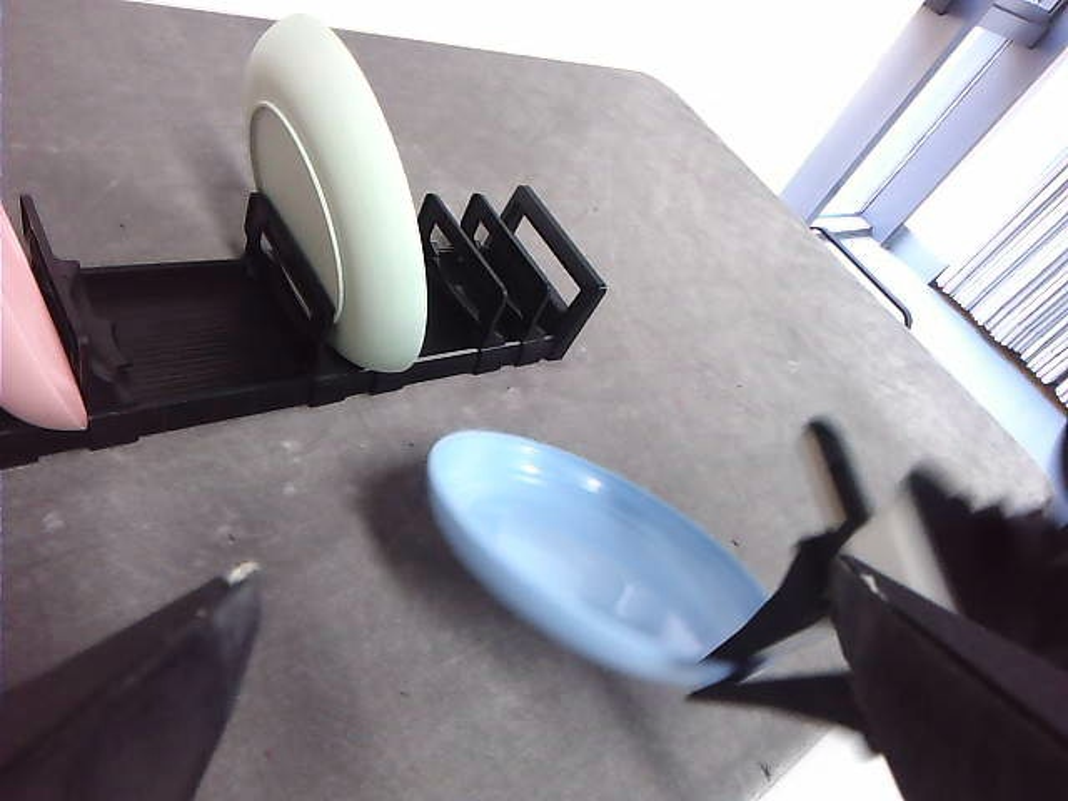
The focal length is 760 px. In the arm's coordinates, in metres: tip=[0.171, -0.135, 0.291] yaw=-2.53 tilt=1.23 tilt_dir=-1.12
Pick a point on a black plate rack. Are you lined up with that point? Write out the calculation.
Black plate rack: pixel (176, 342)
Going straight down, the gripper lands: below the image
Gap right in the image ≈ -0.135 m
Gap up in the image ≈ 0.289 m
Image right, in the arm's axes = (cos(yaw), sin(yaw)) = (cos(-2.53), sin(-2.53)) = (-0.819, -0.574)
Image up, in the arm's axes = (-sin(yaw), cos(yaw)) = (0.574, -0.819)
Move = gap right × image right + gap up × image up = -0.135 × (-0.819, -0.574) + 0.289 × (0.574, -0.819) = (0.276, -0.159) m
Target = tip + move = (0.171, -0.135) + (0.276, -0.159) = (0.447, -0.294) m
Length of the move = √(0.276² + (-0.159)²) = 0.319 m
Lined up (within 0.02 m)? 0.319 ≥ 0.02, so no
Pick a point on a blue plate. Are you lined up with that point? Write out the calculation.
Blue plate: pixel (576, 549)
Going straight down, the gripper lands: below the image
Gap right in the image ≈ 0.113 m
Gap up in the image ≈ 0.194 m
Image right, in the arm's axes = (cos(yaw), sin(yaw)) = (cos(-2.53), sin(-2.53)) = (-0.819, -0.574)
Image up, in the arm's axes = (-sin(yaw), cos(yaw)) = (0.574, -0.819)
Move = gap right × image right + gap up × image up = 0.113 × (-0.819, -0.574) + 0.194 × (0.574, -0.819) = (0.019, -0.224) m
Target = tip + move = (0.171, -0.135) + (0.019, -0.224) = (0.190, -0.359) m
Length of the move = √(0.019² + (-0.224)²) = 0.225 m
Lined up (within 0.02 m)? 0.225 ≥ 0.02, so no
